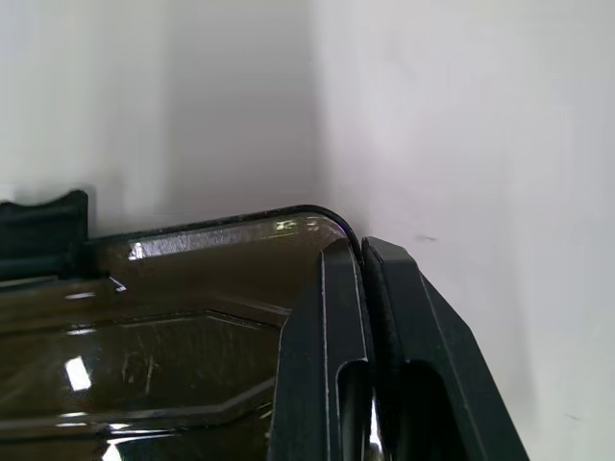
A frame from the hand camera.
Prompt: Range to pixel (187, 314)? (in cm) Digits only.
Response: 10.6

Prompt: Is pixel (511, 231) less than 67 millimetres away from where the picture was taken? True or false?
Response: False.

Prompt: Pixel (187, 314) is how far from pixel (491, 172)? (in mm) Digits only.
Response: 96

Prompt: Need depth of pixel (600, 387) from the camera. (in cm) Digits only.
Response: 9.9

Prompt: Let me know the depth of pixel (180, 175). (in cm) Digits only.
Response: 11.8

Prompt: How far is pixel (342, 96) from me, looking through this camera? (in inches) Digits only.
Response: 4.5

